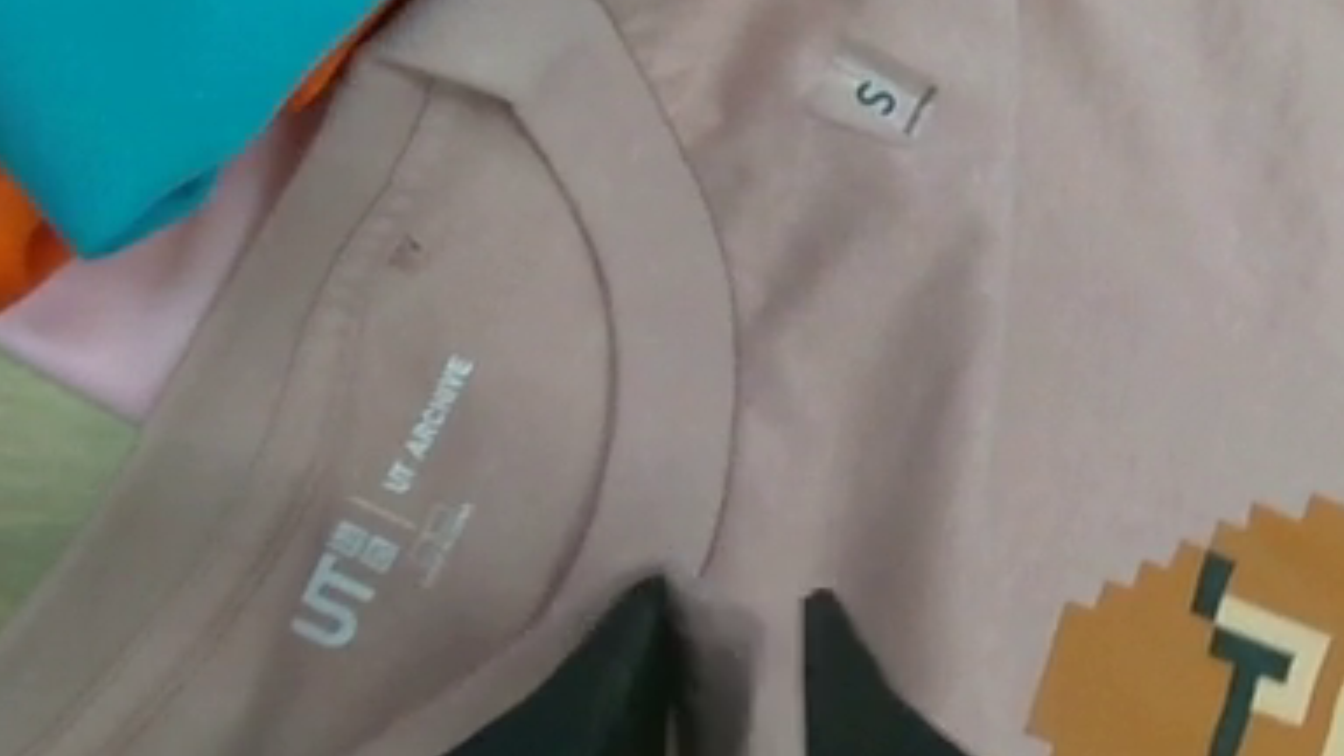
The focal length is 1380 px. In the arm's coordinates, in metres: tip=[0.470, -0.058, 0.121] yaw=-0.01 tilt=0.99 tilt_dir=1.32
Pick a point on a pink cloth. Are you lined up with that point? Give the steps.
Pink cloth: at (113, 327)
Where the gripper would land if lowered vertically: (559, 596)
Error right in the picture ≈ -0.072 m
Error up in the picture ≈ 0.042 m
Picture right, in the arm's axes = (cos(yaw), sin(yaw)) = (cos(-0.01), sin(-0.01)) = (1.000, -0.010)
Picture up, in the arm's axes = (-sin(yaw), cos(yaw)) = (0.010, 1.000)
Move = error right × picture right + error up × picture up = -0.072 × (1.000, -0.010) + 0.042 × (0.010, 1.000) = (-0.072, 0.043) m
Target = tip + move = (0.470, -0.058) + (-0.072, 0.043) = (0.398, -0.015) m
Length of the move = √((-0.072)² + 0.043²) = 0.084 m
Lined up (within 0.02 m)? 0.084 ≥ 0.02, so no
